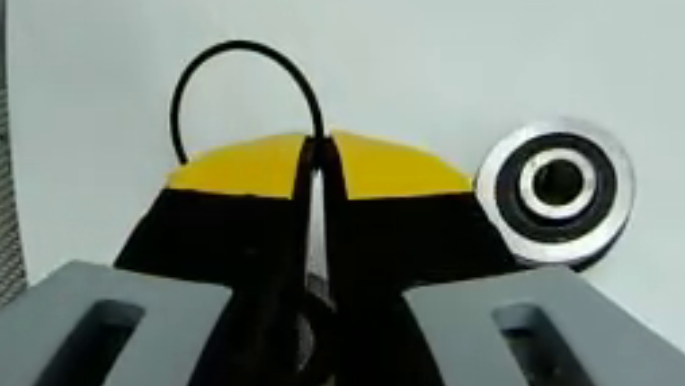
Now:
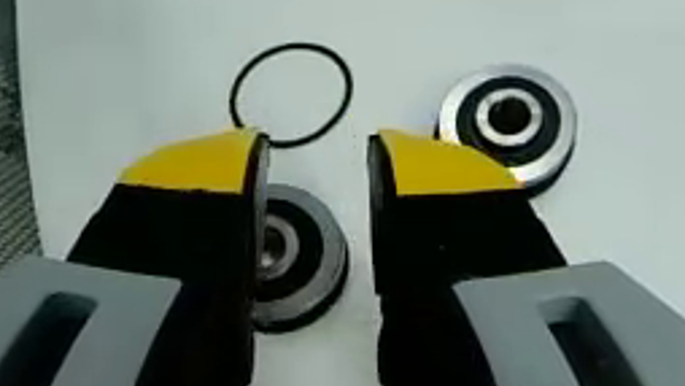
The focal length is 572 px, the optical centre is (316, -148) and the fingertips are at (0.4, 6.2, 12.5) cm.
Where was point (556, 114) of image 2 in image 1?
[612, 178]
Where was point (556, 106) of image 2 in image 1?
[612, 167]
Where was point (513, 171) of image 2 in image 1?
[562, 243]
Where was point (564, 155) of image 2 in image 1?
[620, 224]
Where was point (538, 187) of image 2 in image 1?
[588, 260]
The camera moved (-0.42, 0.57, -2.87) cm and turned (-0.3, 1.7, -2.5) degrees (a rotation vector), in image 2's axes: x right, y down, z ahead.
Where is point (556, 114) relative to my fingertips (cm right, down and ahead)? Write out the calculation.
Same point in image 1: (612, 178)
Lens distortion: too large to triangulate
Depth by eye ≈ 14.3 cm
Right of the camera ≈ 7.0 cm
Down from the camera ≈ 7.6 cm
From the fingertips = (right, down, depth) - fingertips = (7.0, 7.6, 14.3) - (0.4, 6.2, 12.5) = (6.6, 1.4, 1.8) cm
Is that point where the fingertips would close? no
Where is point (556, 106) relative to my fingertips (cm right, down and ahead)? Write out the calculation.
Same point in image 1: (612, 167)
Lens distortion: too large to triangulate
Depth by eye ≈ 14.5 cm
Right of the camera ≈ 7.0 cm
Down from the camera ≈ 7.4 cm
From the fingertips = (right, down, depth) - fingertips = (7.0, 7.4, 14.5) - (0.4, 6.2, 12.5) = (6.6, 1.2, 2.0) cm
Is that point where the fingertips would close? no
